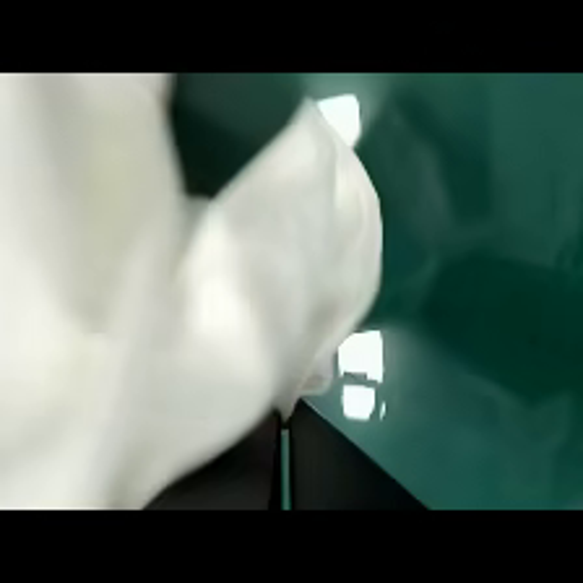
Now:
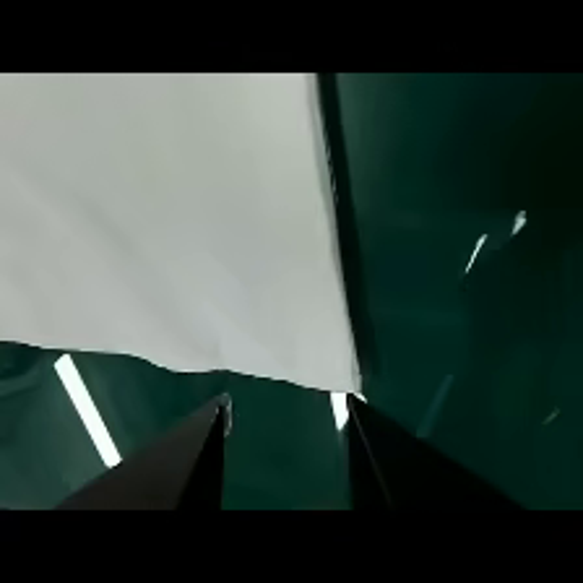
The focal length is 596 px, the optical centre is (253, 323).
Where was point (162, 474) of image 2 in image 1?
on the gripper
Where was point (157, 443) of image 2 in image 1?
on the gripper
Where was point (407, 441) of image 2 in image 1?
on the gripper
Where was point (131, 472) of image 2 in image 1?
on the gripper
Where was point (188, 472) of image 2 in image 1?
on the gripper
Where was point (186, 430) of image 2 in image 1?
on the gripper
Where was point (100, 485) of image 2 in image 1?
on the gripper
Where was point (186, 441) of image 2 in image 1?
on the gripper
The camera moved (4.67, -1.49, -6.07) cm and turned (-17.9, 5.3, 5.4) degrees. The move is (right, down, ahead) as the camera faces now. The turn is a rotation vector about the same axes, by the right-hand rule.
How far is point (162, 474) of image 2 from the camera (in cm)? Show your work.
Match in image 1: it moves with the camera, so can't triangulate
Depth by eye: about 11.6 cm
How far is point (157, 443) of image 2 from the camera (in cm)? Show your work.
Match in image 1: it moves with the camera, so can't triangulate
Depth by eye: about 13.2 cm
